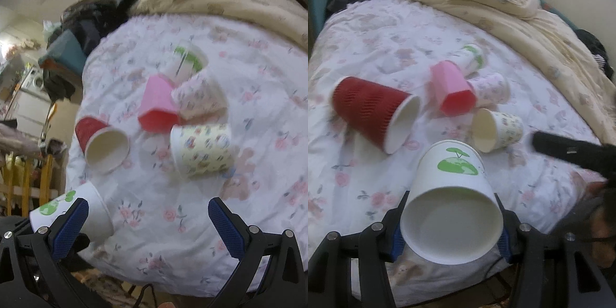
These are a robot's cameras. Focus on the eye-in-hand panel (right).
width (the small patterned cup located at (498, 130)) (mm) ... 87
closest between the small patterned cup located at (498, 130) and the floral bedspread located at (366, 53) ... small patterned cup
